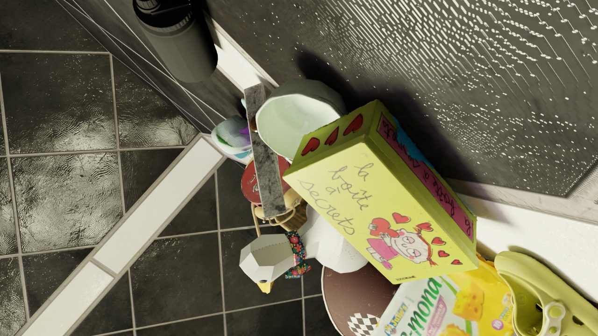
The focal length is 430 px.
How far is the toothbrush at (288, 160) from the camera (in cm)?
88.8
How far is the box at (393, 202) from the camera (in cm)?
49.9
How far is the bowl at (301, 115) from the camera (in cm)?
53.3
